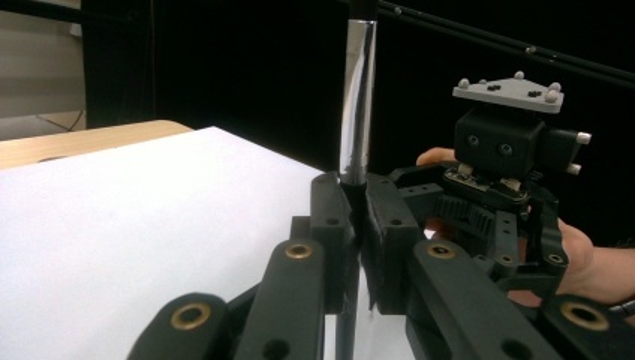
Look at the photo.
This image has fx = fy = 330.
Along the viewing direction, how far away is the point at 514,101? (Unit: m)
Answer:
approximately 0.186 metres
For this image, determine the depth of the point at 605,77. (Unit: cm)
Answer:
approximately 81.6 centimetres
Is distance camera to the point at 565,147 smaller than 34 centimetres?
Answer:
yes
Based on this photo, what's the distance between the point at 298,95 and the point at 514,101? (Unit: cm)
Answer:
approximately 103.4 centimetres
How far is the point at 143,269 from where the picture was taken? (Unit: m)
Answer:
approximately 0.245 metres
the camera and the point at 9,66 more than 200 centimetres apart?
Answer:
no
